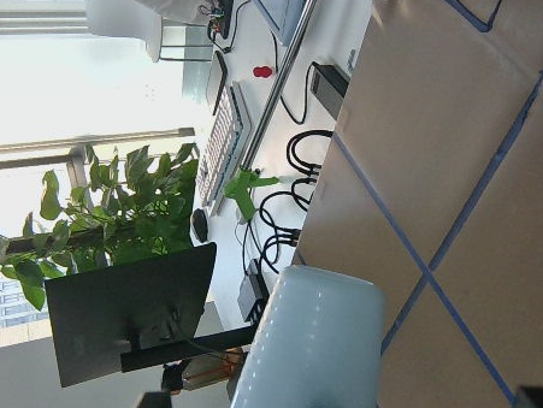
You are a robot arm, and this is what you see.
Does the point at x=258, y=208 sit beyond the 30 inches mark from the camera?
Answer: Yes
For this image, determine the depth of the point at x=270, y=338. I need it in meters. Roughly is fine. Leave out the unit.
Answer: 0.28
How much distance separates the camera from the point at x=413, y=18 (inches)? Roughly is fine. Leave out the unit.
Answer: 22
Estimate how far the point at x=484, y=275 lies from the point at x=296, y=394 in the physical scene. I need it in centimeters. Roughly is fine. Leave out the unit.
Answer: 31
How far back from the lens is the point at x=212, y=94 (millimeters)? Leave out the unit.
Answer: 1391
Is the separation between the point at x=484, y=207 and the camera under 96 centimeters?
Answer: Yes
